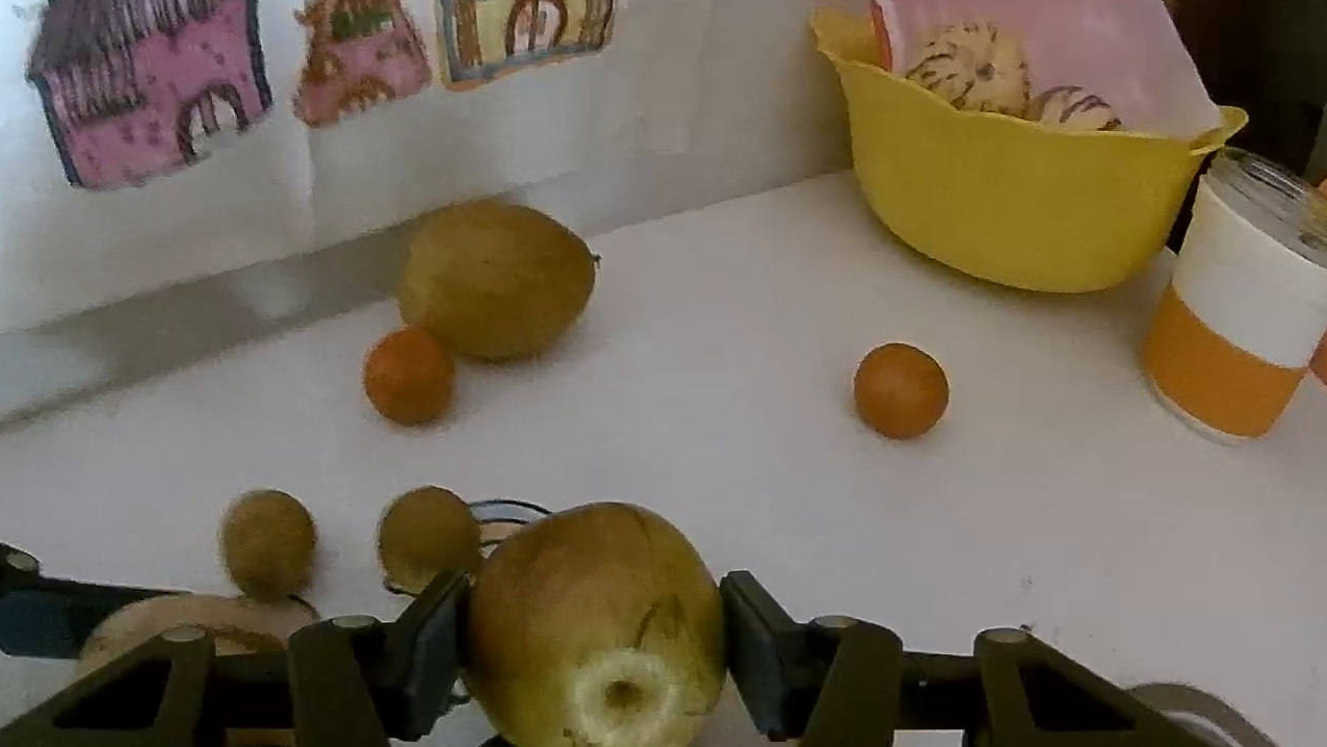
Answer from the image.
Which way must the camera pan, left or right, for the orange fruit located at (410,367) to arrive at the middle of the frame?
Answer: left
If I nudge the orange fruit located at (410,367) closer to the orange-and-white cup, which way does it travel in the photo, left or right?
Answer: right
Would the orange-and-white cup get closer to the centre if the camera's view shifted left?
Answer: no
